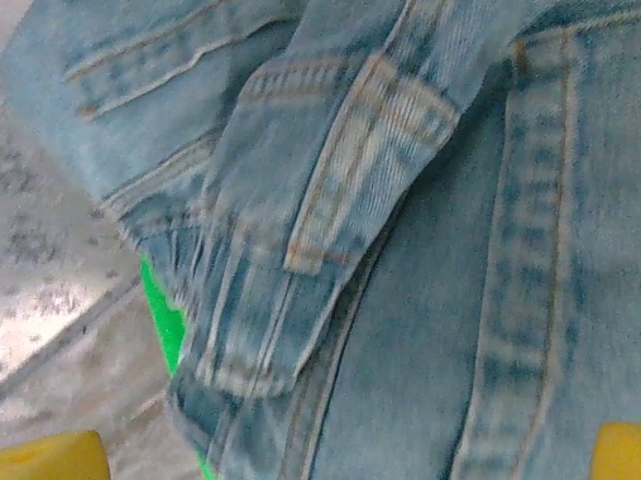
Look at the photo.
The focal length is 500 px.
- Estimate the distance from the camera to the spot at pixel (388,39).
- Approximately 0.127 metres.
- Please report the distance between the lens and the spot at pixel (604,206).
- That's 0.125 metres.
- Tell me the distance from the viewpoint to the spot at pixel (358,318).
- 0.158 metres.
- From the camera's point of view, how much farther is the spot at pixel (73,142) than the spot at pixel (515,89)?
- 0.109 metres more distance.
- Which one's further back, the spot at pixel (70,331) or the spot at pixel (215,268)?
- The farther one is the spot at pixel (70,331).
- Estimate how far the spot at pixel (73,142) lies from the spot at pixel (215,268) in the physical scene.
- It comes to 0.144 metres.
